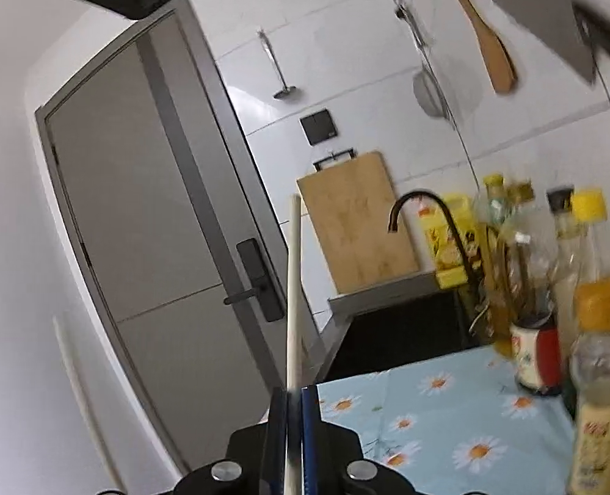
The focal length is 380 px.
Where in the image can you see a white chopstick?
(292, 329)

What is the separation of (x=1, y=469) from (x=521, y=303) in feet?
4.94

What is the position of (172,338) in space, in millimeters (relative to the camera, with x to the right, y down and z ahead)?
(-514, 342, 1359)

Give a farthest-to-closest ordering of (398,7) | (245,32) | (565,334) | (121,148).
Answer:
(121,148) → (245,32) → (398,7) → (565,334)

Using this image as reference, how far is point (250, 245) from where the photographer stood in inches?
46.98

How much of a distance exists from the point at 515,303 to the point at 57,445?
1510mm

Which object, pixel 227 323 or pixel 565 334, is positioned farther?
pixel 227 323

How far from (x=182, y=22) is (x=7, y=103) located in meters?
0.96

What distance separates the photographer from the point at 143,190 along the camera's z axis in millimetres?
1283

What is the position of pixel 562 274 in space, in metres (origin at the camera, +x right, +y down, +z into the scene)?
(0.253, 0.016, 0.305)

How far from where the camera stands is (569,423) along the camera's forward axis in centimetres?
30.0

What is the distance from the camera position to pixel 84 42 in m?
1.25

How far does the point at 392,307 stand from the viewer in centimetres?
100.0

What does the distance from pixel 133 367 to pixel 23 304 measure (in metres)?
0.56

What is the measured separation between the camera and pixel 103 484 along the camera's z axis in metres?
1.14

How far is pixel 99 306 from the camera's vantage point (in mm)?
1426

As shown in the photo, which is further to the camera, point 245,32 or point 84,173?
point 84,173

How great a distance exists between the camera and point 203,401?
1.37m
